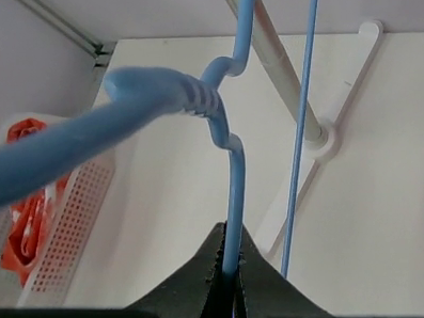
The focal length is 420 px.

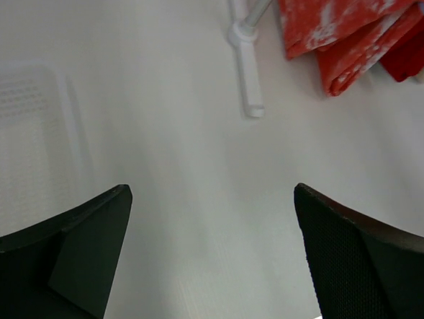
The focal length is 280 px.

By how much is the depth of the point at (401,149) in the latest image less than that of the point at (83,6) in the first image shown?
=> 24.8 cm
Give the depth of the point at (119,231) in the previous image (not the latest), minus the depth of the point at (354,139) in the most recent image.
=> 16.0 cm
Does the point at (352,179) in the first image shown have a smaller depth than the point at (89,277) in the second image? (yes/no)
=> No
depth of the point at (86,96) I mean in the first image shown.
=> 94.0 cm
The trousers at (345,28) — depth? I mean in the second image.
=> 42.4 cm
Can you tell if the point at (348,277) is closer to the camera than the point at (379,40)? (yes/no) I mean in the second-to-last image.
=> Yes
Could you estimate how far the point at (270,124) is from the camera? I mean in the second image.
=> 52.8 cm
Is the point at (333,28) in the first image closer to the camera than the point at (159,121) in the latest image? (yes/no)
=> No
